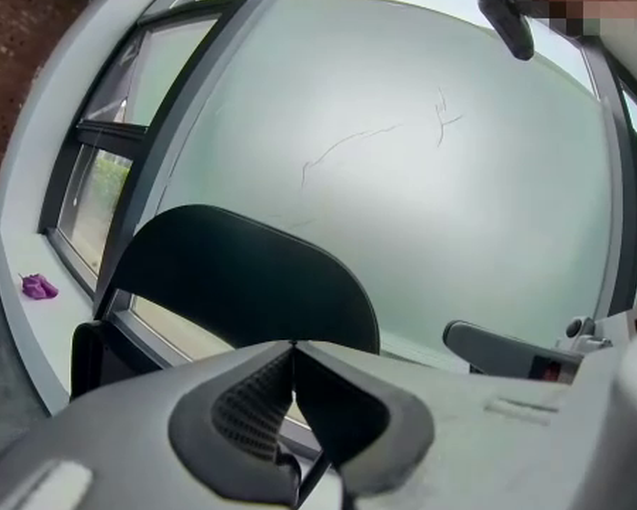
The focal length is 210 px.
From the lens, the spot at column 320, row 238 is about 543 millimeters away.
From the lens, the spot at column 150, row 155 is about 491 millimeters away.
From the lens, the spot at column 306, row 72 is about 538 millimeters away.
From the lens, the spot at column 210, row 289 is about 283 millimeters away.
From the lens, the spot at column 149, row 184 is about 531 millimeters away.
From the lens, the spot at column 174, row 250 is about 286 millimeters away.
